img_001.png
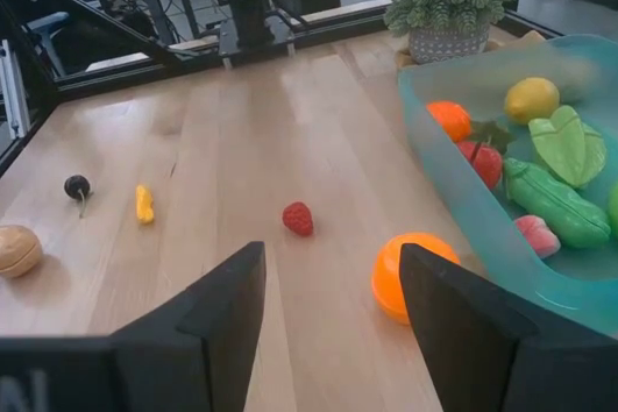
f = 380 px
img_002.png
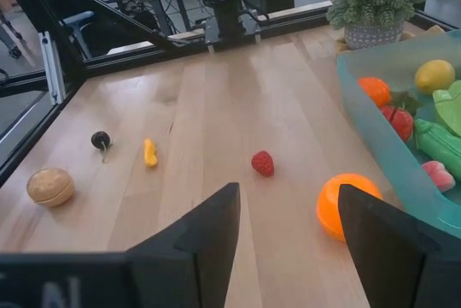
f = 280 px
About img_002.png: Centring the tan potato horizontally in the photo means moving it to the right.
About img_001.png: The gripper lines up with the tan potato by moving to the left.
